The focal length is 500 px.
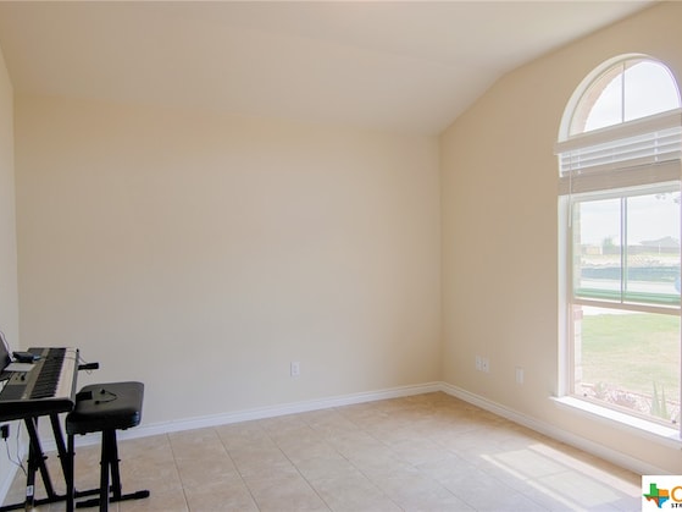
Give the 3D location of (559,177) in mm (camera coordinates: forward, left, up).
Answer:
(3412, -1499, 536)

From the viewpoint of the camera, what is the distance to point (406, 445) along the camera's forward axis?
3426mm

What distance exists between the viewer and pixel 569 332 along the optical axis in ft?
11.3

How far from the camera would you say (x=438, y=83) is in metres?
3.93

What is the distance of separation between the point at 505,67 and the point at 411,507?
3.06 meters

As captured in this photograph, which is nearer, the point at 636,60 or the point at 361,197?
the point at 636,60

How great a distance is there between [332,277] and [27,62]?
2577mm

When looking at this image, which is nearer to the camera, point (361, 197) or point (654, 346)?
point (654, 346)

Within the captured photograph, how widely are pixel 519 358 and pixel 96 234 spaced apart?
3211 millimetres

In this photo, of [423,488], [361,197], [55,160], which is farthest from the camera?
[361,197]

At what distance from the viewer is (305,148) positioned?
4201mm

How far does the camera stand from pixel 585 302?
3.33 metres

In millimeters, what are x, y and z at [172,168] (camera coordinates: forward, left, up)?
(3791, 1247, 652)

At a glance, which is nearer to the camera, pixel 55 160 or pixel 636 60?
pixel 636 60

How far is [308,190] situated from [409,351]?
1.74 m

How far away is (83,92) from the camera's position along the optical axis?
3514 mm

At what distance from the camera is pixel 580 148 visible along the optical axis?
325cm

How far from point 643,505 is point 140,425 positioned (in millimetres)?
3210

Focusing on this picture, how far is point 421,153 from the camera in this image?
15.3ft

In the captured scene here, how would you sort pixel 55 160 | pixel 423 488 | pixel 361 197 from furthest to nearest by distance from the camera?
pixel 361 197
pixel 55 160
pixel 423 488

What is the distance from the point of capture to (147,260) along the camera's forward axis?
373 centimetres

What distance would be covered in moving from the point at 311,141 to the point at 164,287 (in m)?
1.66

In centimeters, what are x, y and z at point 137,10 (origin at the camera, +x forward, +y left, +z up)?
(297, 118, 142)
